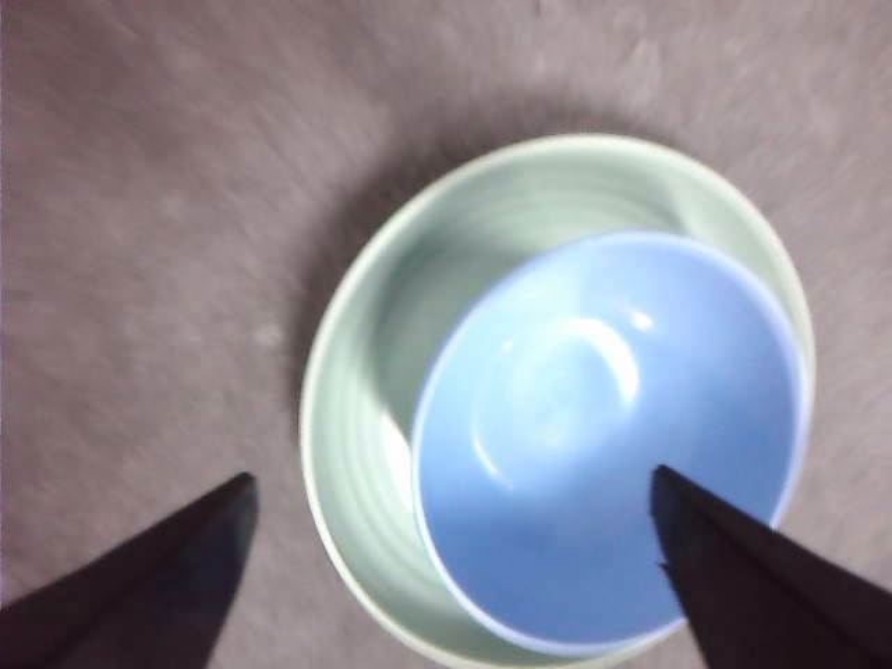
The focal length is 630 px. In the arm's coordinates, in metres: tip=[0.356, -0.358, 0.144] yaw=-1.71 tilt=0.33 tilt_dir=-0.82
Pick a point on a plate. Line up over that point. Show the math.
Plate: at (377, 377)
Going straight down, the gripper lands at: (415, 417)
Gap right in the picture ≈ -0.006 m
Gap up in the picture ≈ 0.002 m
Picture right, in the arm's axes = (cos(yaw), sin(yaw)) = (cos(-1.71), sin(-1.71)) = (-0.139, -0.990)
Picture up, in the arm's axes = (-sin(yaw), cos(yaw)) = (0.990, -0.139)
Move = gap right × picture right + gap up × picture up = -0.006 × (-0.139, -0.990) + 0.002 × (0.990, -0.139) = (0.003, 0.006) m
Target = tip + move = (0.356, -0.358) + (0.003, 0.006) = (0.359, -0.352) m
Length of the move = √(0.003² + 0.006²) = 0.007 m
Lined up before the move (within 0.02 m)? 0.007 < 0.02, so yes
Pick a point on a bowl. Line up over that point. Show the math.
Bowl: at (606, 432)
Going straight down, the gripper lands at: (415, 417)
Gap right in the picture ≈ 0.086 m
Gap up in the picture ≈ -0.024 m
Picture right, in the arm's axes = (cos(yaw), sin(yaw)) = (cos(-1.71), sin(-1.71)) = (-0.139, -0.990)
Picture up, in the arm's axes = (-sin(yaw), cos(yaw)) = (0.990, -0.139)
Move = gap right × picture right + gap up × picture up = 0.086 × (-0.139, -0.990) + (-0.024) × (0.990, -0.139) = (-0.036, -0.082) m
Target = tip + move = (0.356, -0.358) + (-0.036, -0.082) = (0.320, -0.440) m
Length of the move = √((-0.036)² + (-0.082)²) = 0.090 m
Lined up before the move (within 0.02 m)? 0.090 ≥ 0.02, so no
